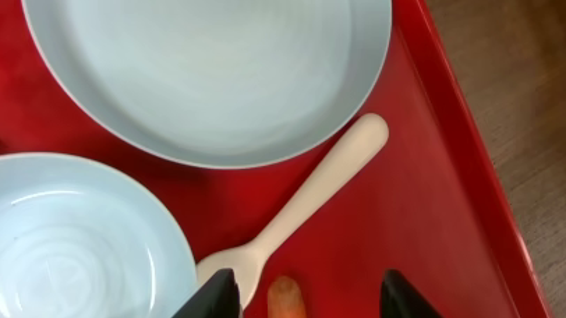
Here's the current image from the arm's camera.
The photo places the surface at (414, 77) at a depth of 277mm.
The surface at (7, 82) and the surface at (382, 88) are 196mm apart.
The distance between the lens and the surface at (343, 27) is 260mm.
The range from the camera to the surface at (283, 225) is 240mm.
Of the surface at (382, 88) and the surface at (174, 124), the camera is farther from the surface at (382, 88).
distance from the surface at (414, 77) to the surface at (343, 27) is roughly 56mm
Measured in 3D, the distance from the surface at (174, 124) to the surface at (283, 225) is 76mm.
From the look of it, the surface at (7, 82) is 214mm from the camera.
